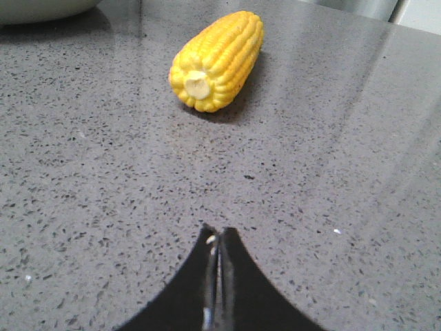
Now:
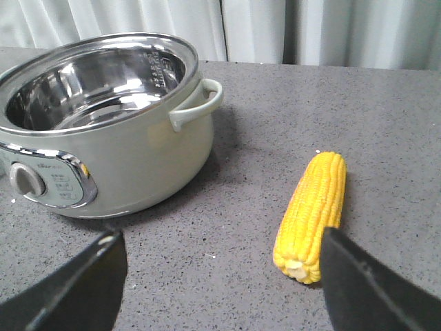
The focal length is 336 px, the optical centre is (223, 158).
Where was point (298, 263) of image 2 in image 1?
[201, 74]
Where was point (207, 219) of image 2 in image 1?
[85, 54]
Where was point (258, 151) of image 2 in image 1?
[165, 20]
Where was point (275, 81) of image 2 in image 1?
out of view
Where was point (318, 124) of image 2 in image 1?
hidden
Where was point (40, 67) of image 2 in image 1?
out of view
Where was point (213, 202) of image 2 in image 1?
[99, 44]
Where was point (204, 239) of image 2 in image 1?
[77, 68]
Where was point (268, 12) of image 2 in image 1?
out of view
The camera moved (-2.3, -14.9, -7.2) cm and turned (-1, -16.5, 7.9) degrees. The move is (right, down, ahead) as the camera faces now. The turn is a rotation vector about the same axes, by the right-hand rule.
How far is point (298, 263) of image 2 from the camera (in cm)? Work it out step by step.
Same point in image 1: (201, 74)
Lens distortion: small
Corrected for the turn = (201, 74) rotated by (1, 16.5, -7.9) degrees = (287, 63)
Shift in y = 63 - 263 = -200 px
Pixels from centre = 63 - 158 = -95 px
Depth = (focal length · move down - pixels from centre · move ahead) / shift = (336 · (-14.9) - (-95) · (-7.2)) / (-200) = (-5006.4 - 684) / (-200) = -5690.4 / (-200) = 28.5 cm
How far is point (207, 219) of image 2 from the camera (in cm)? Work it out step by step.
Same point in image 1: (85, 54)
Lens distortion: small
Corrected for the turn = (85, 54) rotated by (1, 16.5, -7.9) degrees = (176, 68)
Shift in y = 68 - 219 = -151 px
Pixels from centre = 68 - 158 = -90 px
Depth = (focal length · move down - pixels from centre · move ahead) / shift = (336 · (-14.9) - (-90) · (-7.2)) / (-151) = (-5006.4 - 648) / (-151) = -5654.4 / (-151) = 37.4 cm
